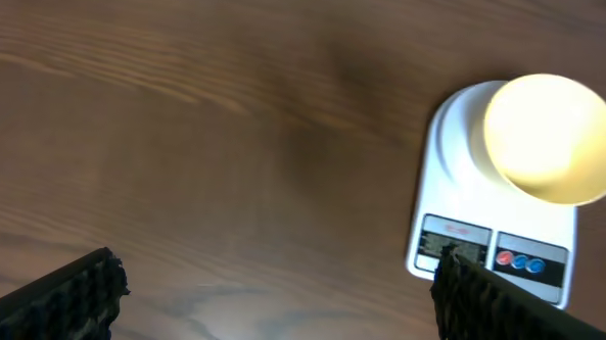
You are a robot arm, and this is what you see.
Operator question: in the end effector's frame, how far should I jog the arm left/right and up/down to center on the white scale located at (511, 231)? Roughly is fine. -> It's 9 inches right and 5 inches down in the gripper's frame.
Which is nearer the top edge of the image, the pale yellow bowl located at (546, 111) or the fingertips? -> The pale yellow bowl located at (546, 111) is closer to the top edge than the fingertips.
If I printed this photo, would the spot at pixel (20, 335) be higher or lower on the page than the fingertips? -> In the photo, the spot at pixel (20, 335) appears lower than the fingertips.
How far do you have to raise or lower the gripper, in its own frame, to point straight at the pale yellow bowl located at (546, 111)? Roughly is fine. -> 1 inch down.
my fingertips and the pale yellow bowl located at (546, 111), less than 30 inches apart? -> Yes.
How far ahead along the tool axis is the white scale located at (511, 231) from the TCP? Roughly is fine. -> 7 inches.
